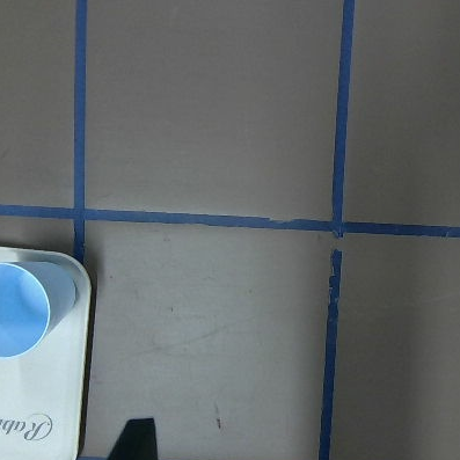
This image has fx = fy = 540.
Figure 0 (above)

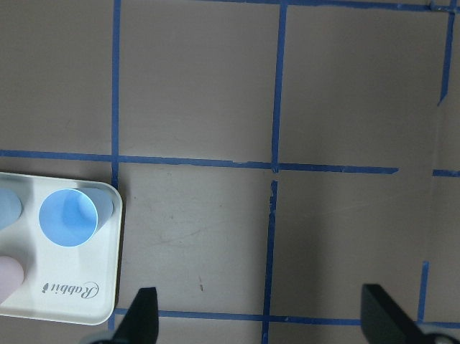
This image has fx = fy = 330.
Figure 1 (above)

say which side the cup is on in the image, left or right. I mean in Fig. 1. left
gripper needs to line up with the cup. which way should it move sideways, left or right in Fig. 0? left
